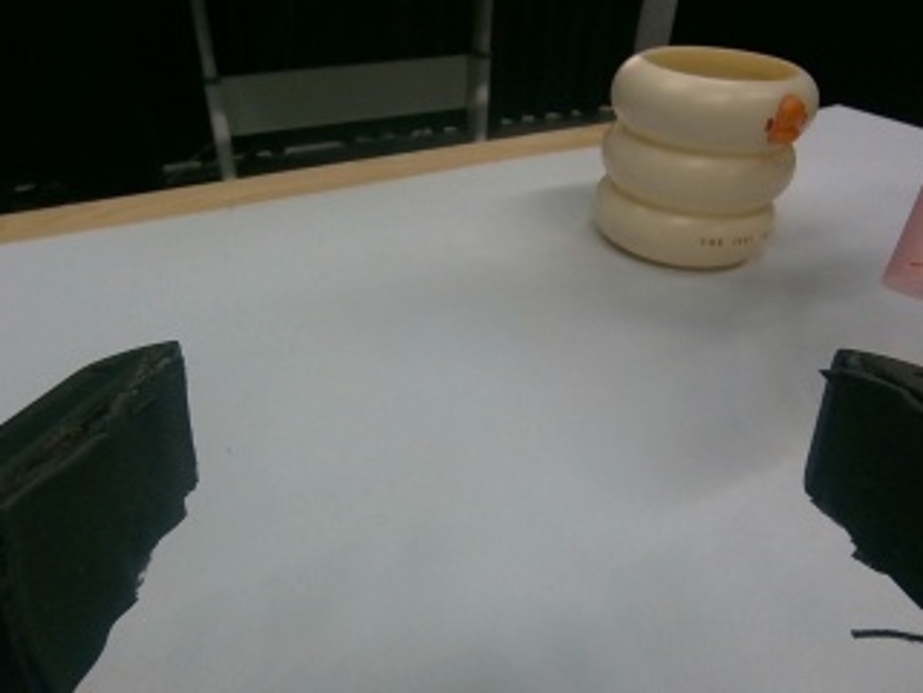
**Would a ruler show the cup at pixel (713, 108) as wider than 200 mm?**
No

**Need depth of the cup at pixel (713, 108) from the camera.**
I'd say 296 mm.

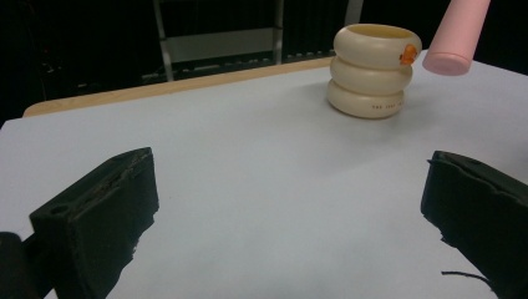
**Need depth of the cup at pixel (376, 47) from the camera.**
I'd say 300 mm.

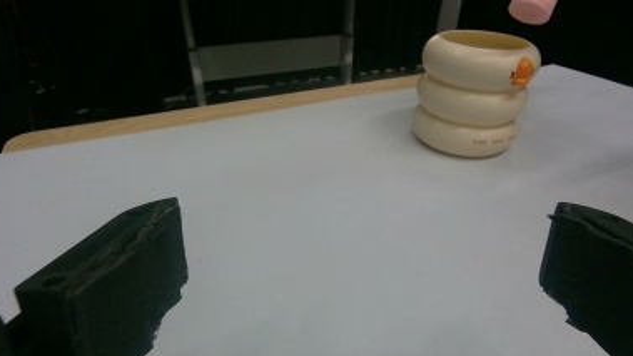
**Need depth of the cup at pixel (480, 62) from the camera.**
I'd say 298 mm.

